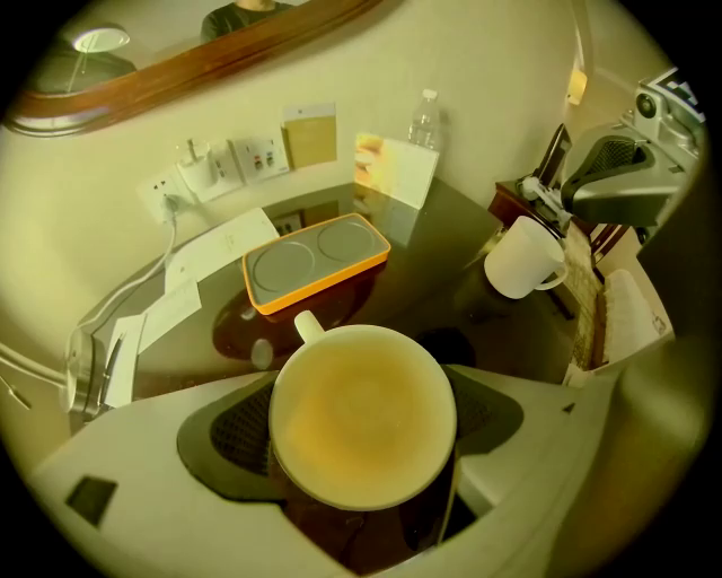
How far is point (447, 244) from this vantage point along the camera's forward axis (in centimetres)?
25.6

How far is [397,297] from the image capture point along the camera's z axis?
0.202 m

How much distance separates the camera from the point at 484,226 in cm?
29.3

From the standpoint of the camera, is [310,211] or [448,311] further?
[310,211]

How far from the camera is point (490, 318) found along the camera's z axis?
18.5 cm

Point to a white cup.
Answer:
(363, 417)

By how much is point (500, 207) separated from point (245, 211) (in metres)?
1.204

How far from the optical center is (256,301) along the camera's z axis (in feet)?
0.577

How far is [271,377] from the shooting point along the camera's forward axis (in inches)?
3.39

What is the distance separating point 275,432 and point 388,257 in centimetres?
22.3

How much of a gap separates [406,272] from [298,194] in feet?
0.942

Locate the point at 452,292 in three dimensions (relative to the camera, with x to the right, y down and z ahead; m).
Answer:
(0.129, 0.009, 0.206)

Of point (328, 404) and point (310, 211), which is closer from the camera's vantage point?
point (328, 404)

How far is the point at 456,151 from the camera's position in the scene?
0.445m

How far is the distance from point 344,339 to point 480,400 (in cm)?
7.8

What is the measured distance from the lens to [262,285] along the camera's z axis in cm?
18.9

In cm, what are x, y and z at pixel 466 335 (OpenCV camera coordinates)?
(13.1, 5.8, 17.4)

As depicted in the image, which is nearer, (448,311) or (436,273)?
(448,311)
